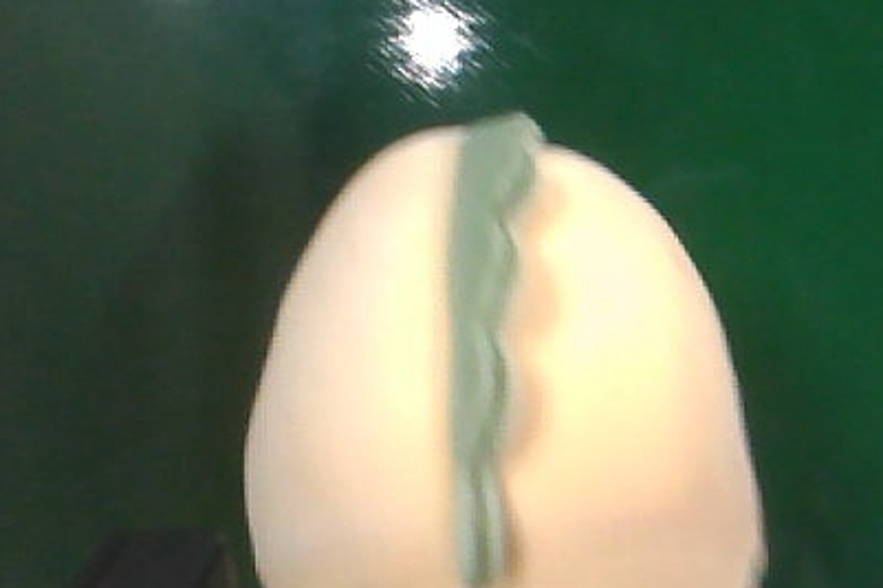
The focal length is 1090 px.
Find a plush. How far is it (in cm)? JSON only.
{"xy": [593, 481], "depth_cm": 13.4}
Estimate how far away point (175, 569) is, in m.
0.095
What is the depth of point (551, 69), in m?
0.217
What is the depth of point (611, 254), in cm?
14.8
